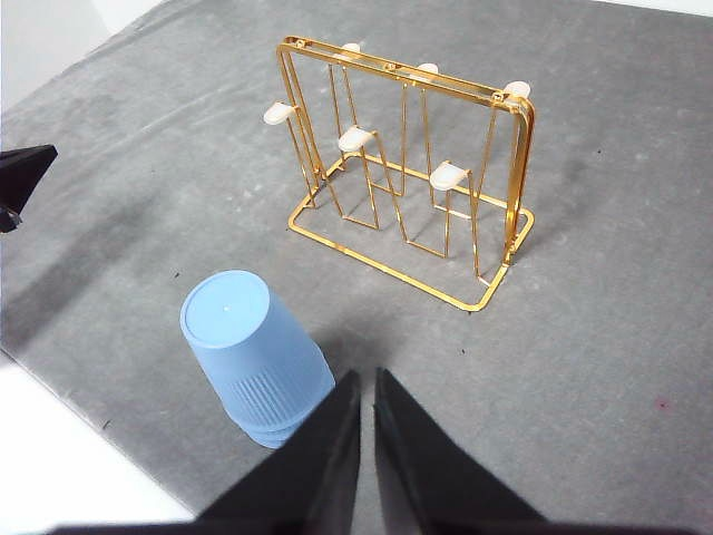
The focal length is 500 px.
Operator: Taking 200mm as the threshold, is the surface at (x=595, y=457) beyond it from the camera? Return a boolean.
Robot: true
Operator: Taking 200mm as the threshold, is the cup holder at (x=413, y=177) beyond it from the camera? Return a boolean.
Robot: true
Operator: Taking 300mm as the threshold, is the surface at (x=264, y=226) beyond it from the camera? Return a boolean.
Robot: true
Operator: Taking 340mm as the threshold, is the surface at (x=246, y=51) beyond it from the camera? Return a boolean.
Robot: true
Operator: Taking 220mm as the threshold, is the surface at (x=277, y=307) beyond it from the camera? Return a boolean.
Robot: true
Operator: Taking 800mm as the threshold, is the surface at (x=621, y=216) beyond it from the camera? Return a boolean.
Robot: false
